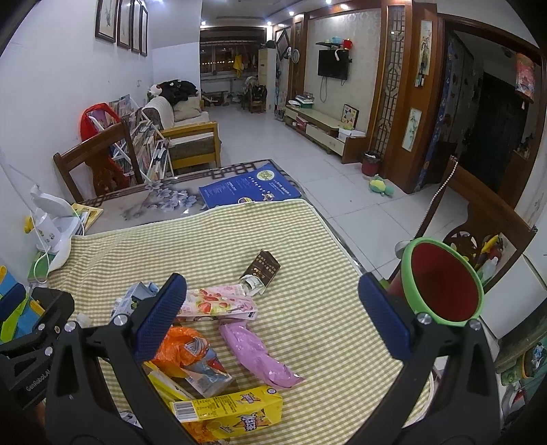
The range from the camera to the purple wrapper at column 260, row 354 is 22.8 cm.
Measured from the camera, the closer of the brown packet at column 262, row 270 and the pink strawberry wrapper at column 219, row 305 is the pink strawberry wrapper.
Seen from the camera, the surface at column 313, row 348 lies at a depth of 28.3 cm.
